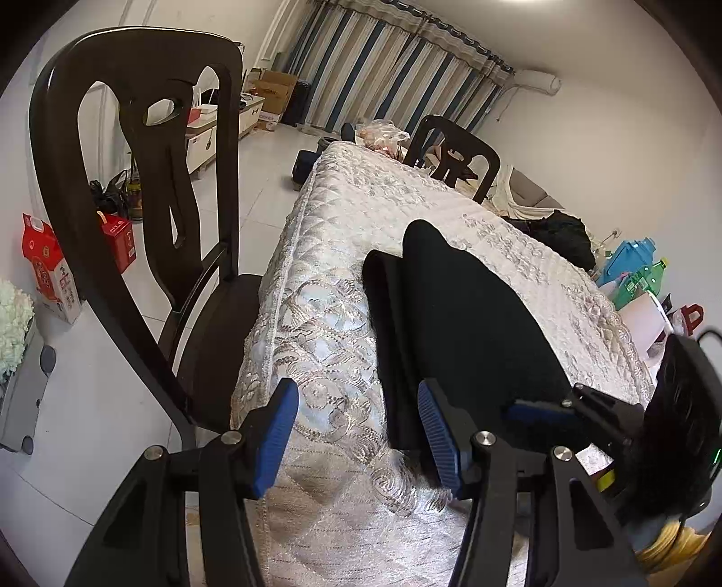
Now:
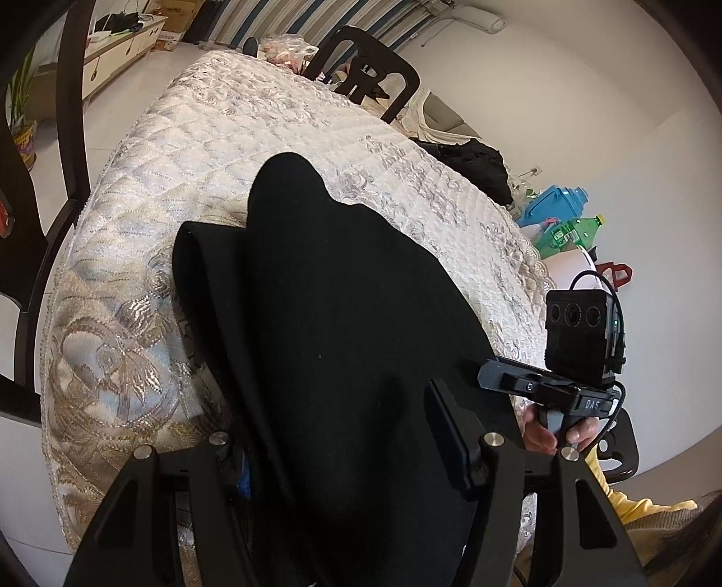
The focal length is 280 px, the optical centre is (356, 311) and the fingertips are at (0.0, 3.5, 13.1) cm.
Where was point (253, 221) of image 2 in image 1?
[406, 253]
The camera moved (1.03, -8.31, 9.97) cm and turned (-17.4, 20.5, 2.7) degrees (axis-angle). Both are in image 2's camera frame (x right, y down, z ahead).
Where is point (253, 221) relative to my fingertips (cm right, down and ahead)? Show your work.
Match in image 1: (406, 253)
Lens distortion: too large to triangulate
Depth by eye ≈ 12.4 cm
Right of the camera ≈ -5.0 cm
Down from the camera ≈ -4.4 cm
From the fingertips = (right, down, depth) - fingertips = (-5.0, -4.4, 12.4) - (0.0, 3.5, 13.1) = (-5.0, -7.9, -0.7) cm
Between the fingers? no
